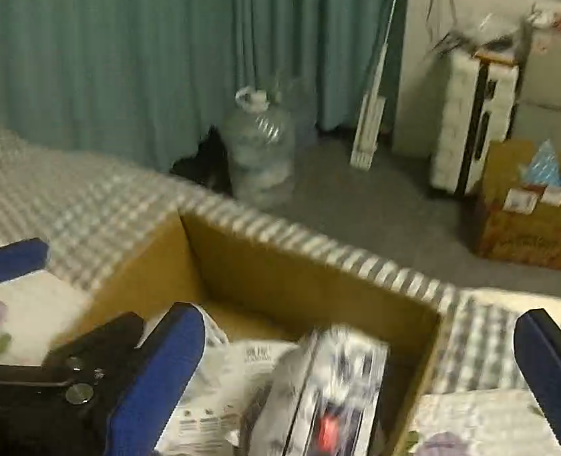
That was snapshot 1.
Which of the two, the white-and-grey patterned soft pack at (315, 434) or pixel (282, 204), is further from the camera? Pixel (282, 204) sits farther back.
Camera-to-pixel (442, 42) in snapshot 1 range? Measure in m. Around 1.580 m.
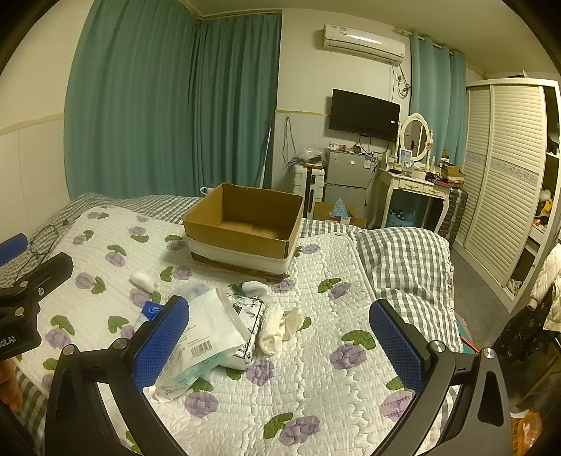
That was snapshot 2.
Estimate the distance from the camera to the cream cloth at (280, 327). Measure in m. Around 0.299 m.
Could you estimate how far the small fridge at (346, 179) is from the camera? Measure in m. The camera is 1.749 m from the small fridge at (346, 179).
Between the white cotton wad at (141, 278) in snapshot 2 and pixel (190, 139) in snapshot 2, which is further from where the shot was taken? It would be pixel (190, 139) in snapshot 2.
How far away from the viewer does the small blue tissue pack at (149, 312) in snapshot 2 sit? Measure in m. Around 0.295 m.
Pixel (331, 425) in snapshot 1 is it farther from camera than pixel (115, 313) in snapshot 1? No
